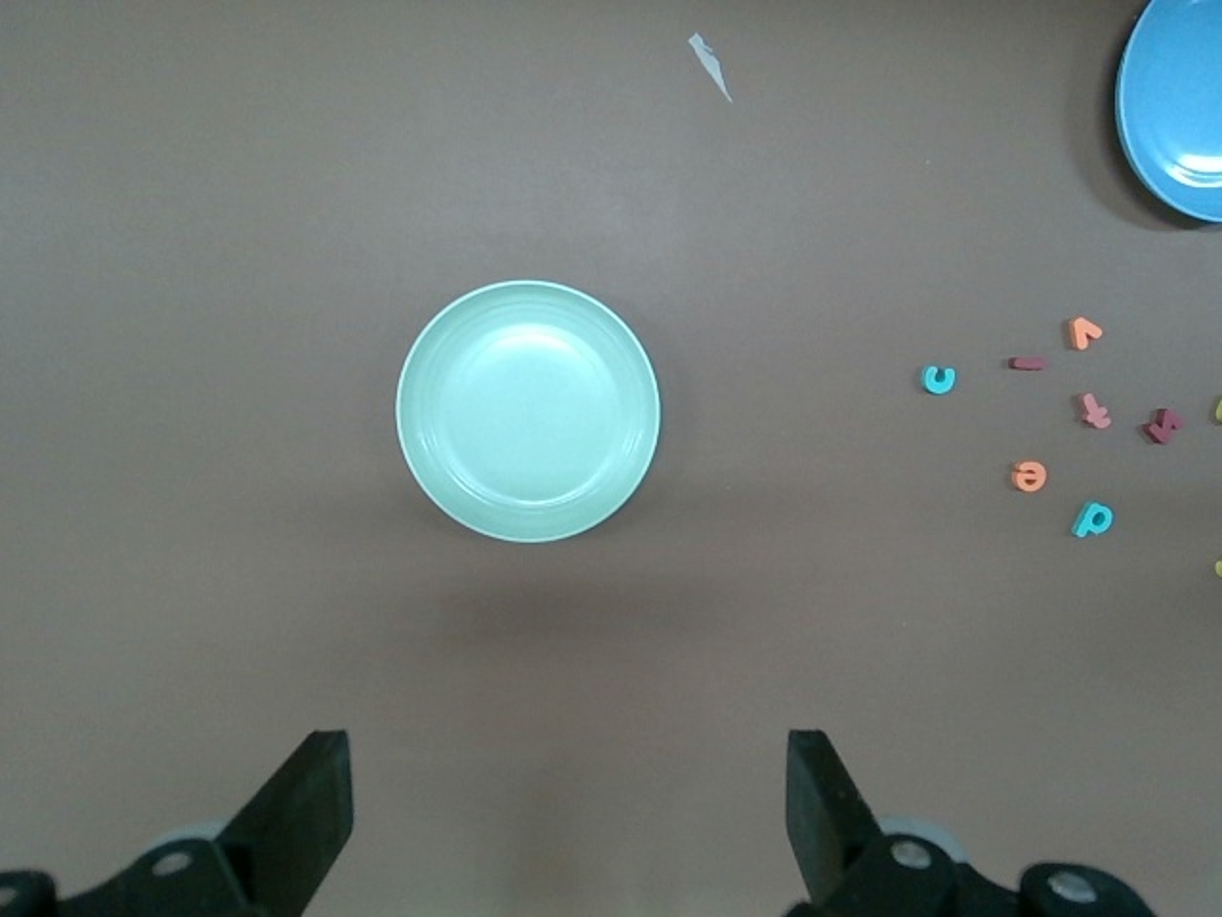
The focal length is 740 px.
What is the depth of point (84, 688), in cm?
60.1
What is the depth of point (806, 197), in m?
0.567
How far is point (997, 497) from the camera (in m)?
0.617
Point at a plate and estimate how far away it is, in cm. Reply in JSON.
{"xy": [527, 409], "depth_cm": 57.8}
